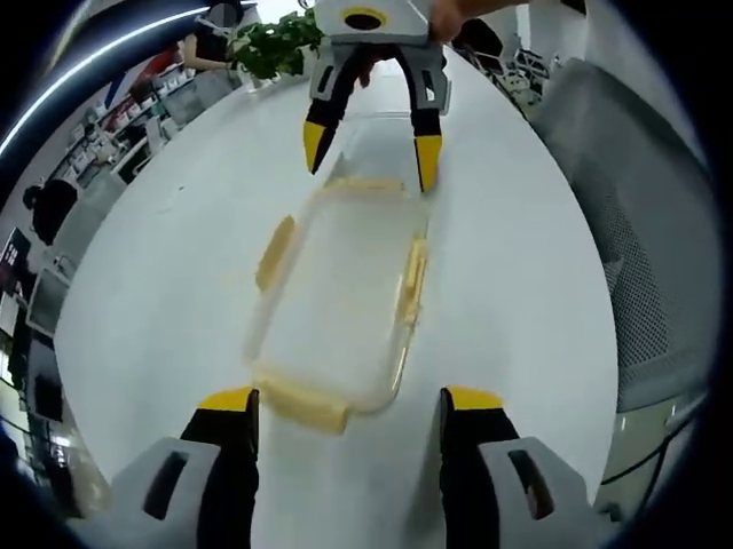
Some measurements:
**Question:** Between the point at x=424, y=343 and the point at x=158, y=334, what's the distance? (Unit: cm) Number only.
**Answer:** 25.6

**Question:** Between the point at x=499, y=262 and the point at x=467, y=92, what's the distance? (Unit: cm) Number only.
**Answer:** 42.1

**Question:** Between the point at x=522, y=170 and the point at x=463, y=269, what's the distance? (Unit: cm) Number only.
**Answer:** 16.1

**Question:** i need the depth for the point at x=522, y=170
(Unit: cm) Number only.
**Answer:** 20.6

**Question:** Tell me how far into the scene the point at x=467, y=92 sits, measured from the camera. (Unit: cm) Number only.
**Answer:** 34.5

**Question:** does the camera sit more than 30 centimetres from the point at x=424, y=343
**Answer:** Nope

